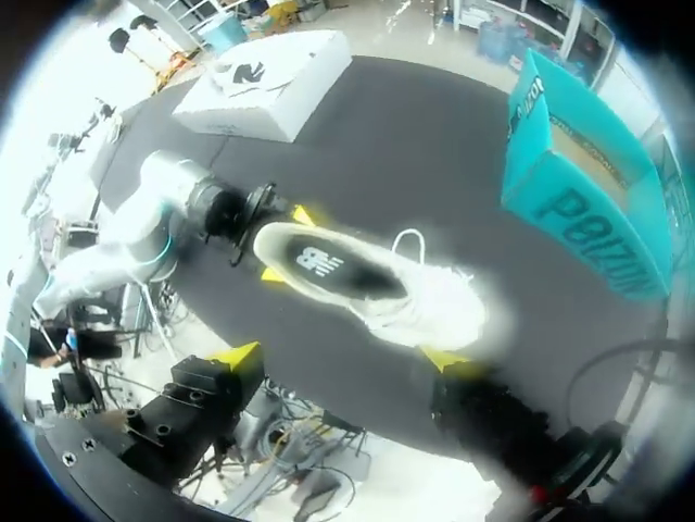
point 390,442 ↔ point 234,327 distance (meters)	1.04
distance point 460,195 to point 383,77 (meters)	0.31
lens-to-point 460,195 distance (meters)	0.30
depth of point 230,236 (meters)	0.32
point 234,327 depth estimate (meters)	0.36
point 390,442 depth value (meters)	0.88
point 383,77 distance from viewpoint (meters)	0.36
